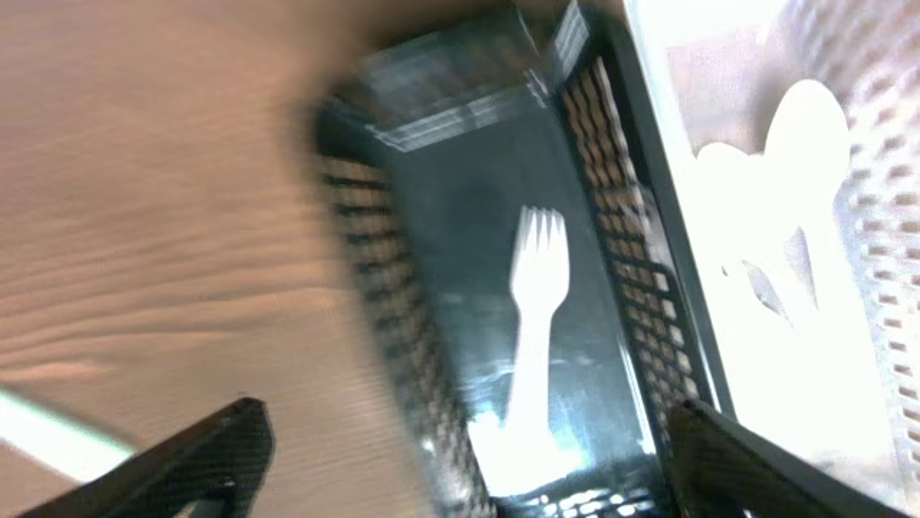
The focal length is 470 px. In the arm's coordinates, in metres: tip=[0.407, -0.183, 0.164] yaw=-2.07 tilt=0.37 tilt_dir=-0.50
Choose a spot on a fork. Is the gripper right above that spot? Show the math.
Fork: at (541, 249)
Spot straight below the gripper: (462, 293)
Error right in the picture ≈ 0.043 m
Error up in the picture ≈ 0.025 m
Picture right, in the arm's axes = (cos(yaw), sin(yaw)) = (cos(-2.07), sin(-2.07)) = (-0.479, -0.878)
Picture up, in the arm's axes = (-sin(yaw), cos(yaw)) = (0.878, -0.479)
Move = error right · picture right + error up · picture up = 0.043 · (-0.479, -0.878) + 0.025 · (0.878, -0.479) = (0.001, -0.050) m
Target = tip + move = (0.407, -0.183) + (0.001, -0.050) = (0.408, -0.233) m
Distance to move = √(0.001² + (-0.050)²) = 0.050 m
Lined up (within 0.02 m)? 0.050 ≥ 0.02, so no
